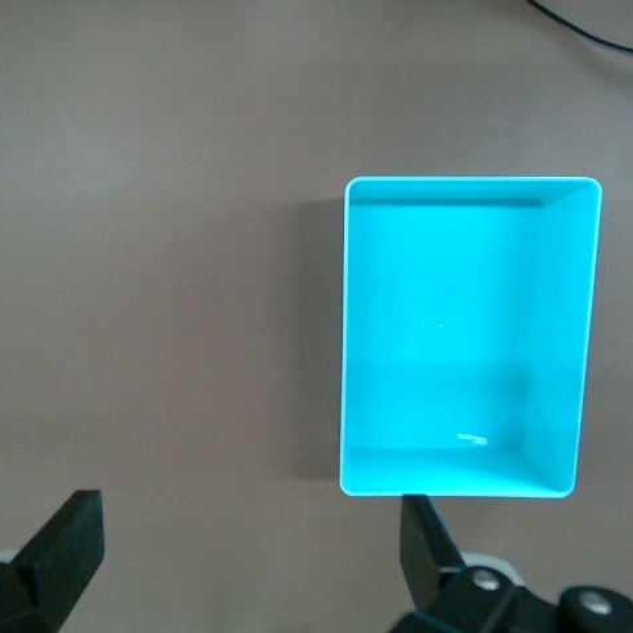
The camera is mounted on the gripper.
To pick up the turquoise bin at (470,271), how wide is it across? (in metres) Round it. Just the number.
0.25

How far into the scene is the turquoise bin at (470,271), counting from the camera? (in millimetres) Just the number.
587

